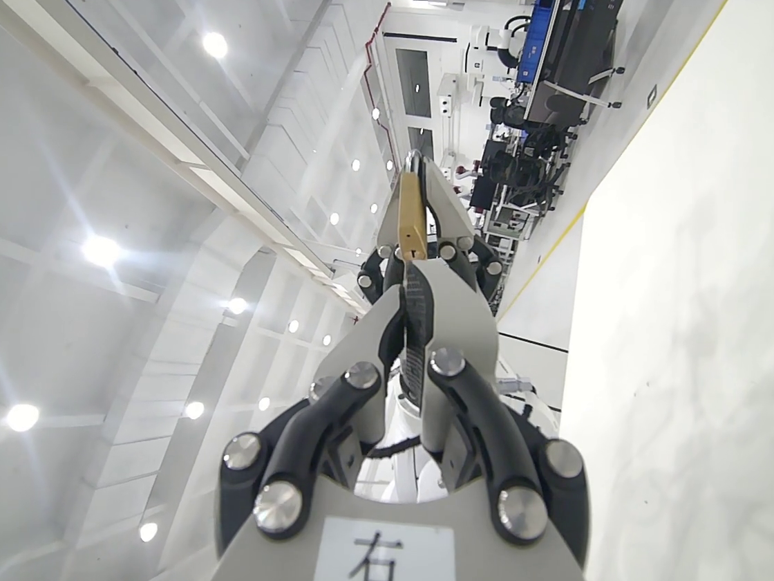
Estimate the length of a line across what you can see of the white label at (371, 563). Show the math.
True span ≈ 2.3 cm
Opposite edges: (317, 558), (454, 571)
Span in pixels = sqrt((454 - 317)^2 + (571 - 558)^2) = 138 px
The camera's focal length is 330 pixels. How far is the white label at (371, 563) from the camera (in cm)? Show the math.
Depth = focal length * true span / span in pixels = 330 * 2.3 / 138 = 5.5 cm
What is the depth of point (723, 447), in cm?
20.2
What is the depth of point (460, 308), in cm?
10.1
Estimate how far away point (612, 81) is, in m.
2.900
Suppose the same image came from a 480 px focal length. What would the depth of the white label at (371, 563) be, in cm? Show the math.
Depth = focal length * true span / span in pixels = 480 * 2.3 / 138 = 8.0 cm
